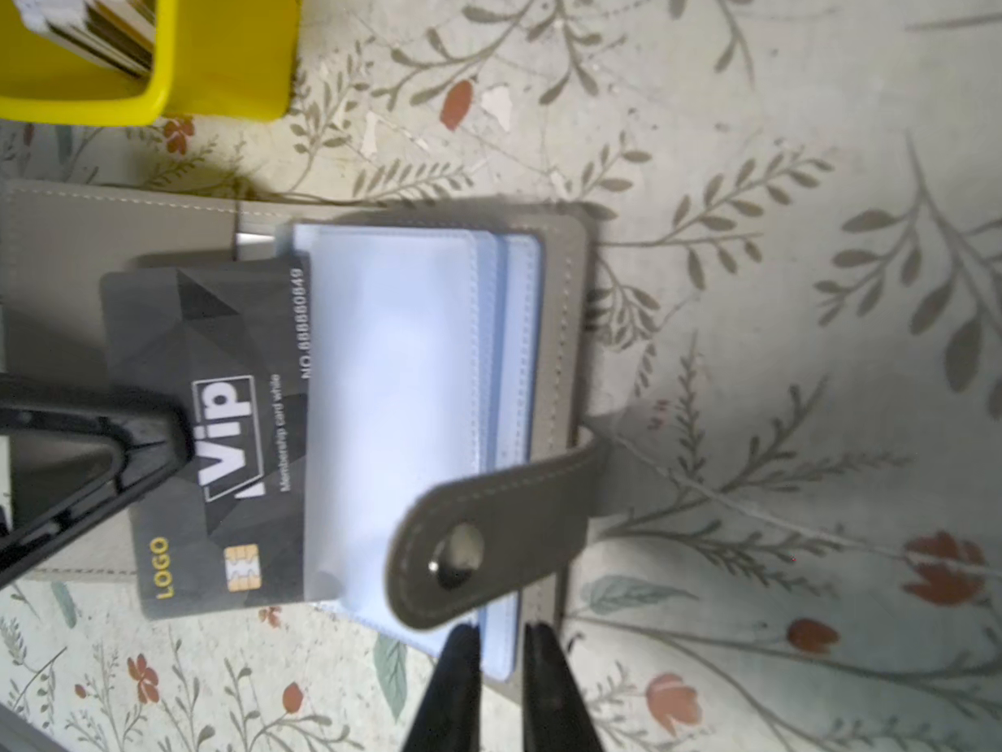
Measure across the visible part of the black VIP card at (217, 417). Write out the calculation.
Real span ~ 8.7 cm
Edges: (202, 267), (236, 608)
Span in the image = sqrt((236 - 202)**2 + (608 - 267)**2) = 343 px
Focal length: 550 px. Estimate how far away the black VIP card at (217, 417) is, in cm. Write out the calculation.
Distance = focal length * real span / span in the image = 550 * 8.7 / 343 = 14.0 cm
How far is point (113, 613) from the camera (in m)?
0.210
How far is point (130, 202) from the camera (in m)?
0.143
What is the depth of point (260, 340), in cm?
14.4
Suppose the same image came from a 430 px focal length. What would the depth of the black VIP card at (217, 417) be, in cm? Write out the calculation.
Distance = focal length * real span / span in the image = 430 * 8.7 / 343 = 10.9 cm
